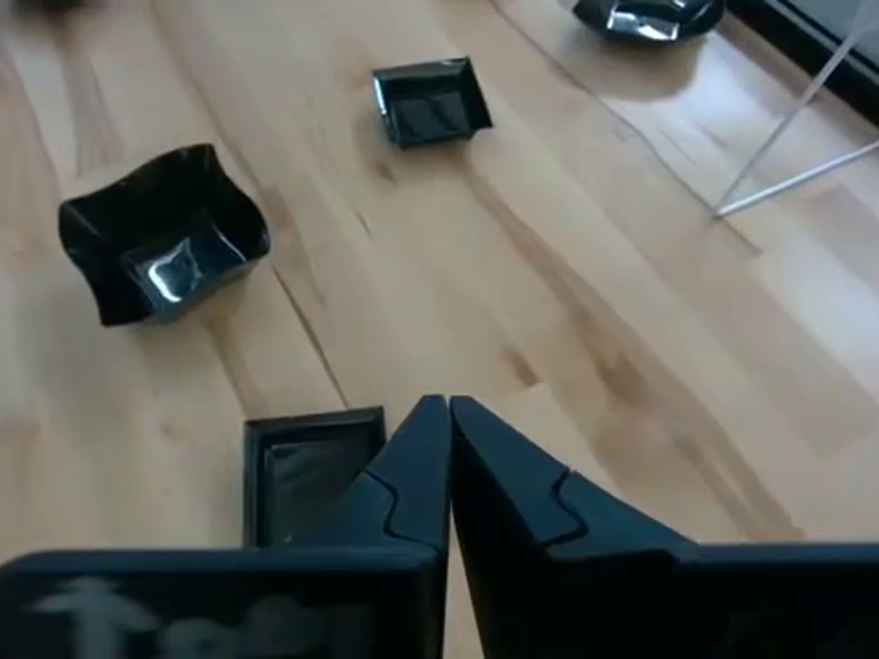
1. Which direction, right or left, would a robot push the glossy black mini plate at (310, 451) to get it to the angular black plate at (163, 237)?
left
2. Is the angular black plate at (163, 237) narrow enough for fingers limited to a 50 mm opening?
no
3. Determine whether the glossy black mini plate at (310, 451) is down or up from the angular black plate at (163, 237) in the image.
down
